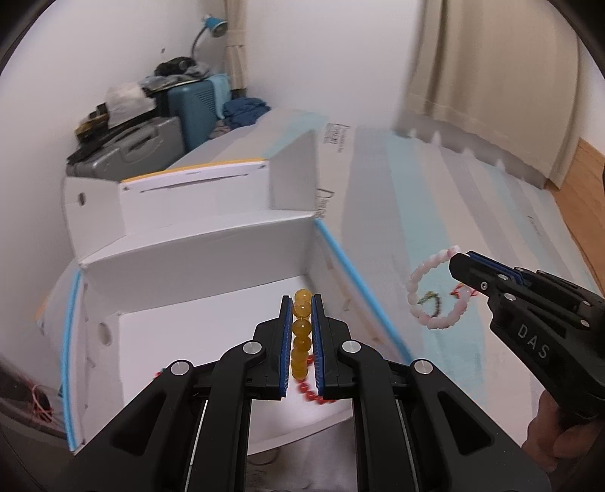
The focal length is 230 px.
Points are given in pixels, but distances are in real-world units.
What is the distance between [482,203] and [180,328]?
40.60 inches

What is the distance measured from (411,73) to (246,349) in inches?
52.14

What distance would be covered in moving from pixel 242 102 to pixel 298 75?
327mm

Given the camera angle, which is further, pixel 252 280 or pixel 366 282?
pixel 366 282

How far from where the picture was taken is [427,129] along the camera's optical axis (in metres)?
1.01

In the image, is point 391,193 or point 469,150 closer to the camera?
point 391,193

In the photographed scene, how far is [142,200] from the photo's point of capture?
1.339ft

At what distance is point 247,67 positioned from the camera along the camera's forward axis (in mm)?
957

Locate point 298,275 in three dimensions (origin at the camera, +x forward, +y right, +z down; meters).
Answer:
(0.388, -0.004, 0.044)

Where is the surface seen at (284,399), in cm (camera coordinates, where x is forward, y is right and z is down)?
(24.5, -2.1, 18.7)

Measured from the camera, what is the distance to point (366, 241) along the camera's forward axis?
47.6cm

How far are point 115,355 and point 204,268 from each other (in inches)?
7.87

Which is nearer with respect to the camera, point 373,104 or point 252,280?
point 252,280

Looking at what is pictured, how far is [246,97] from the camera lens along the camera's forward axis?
39.96 inches

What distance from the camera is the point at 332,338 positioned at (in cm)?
8.5

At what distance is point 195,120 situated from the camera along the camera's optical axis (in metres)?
0.81

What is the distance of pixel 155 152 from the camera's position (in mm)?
665
